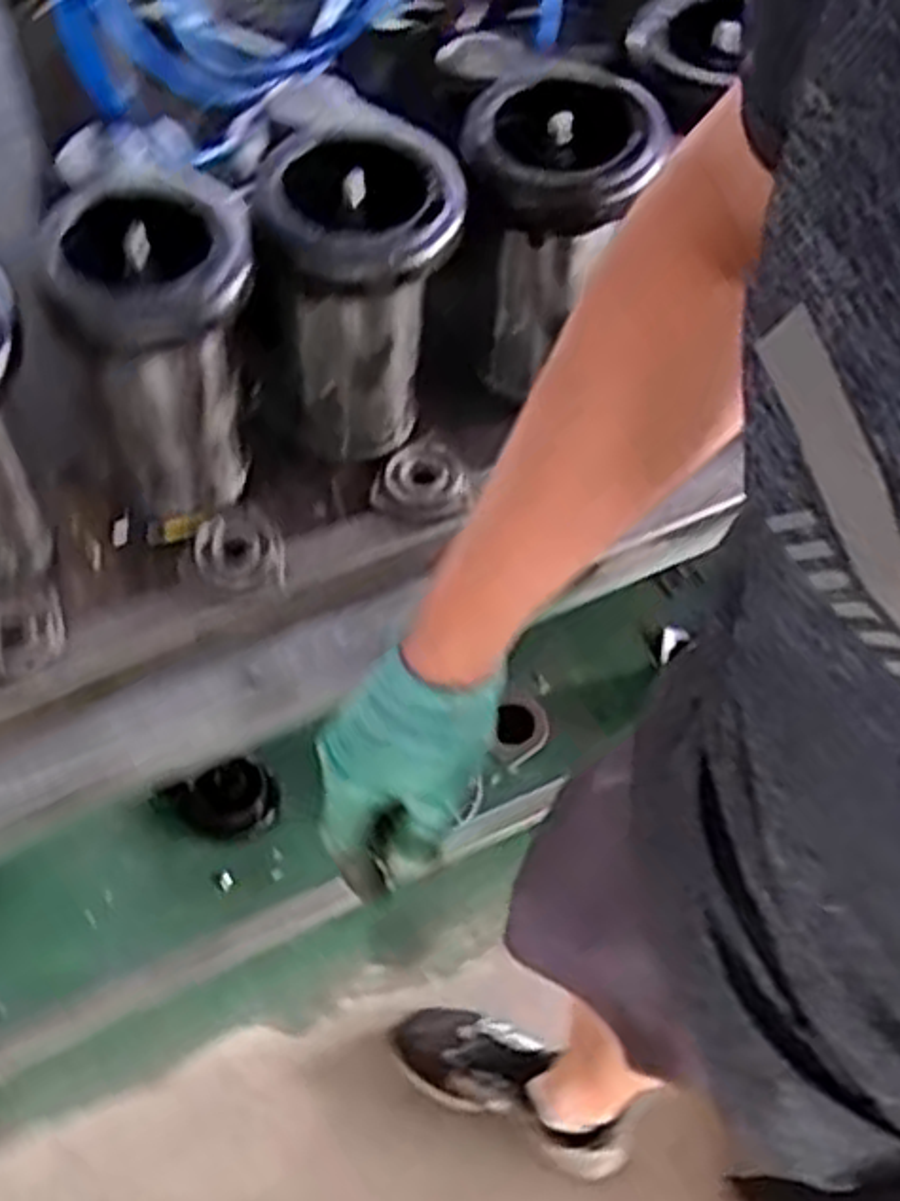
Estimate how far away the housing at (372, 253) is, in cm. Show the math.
Edge pixels: (387, 112), (304, 449)
Physical span ≈ 22.5 cm
Span in the image = √((387 − 304)² + (449 − 112)²) = 347 px
Focal length ≈ 1140 px
Distance = focal length × physical span / span in the image = 1140 × 22.5 / 347 = 73.9 cm
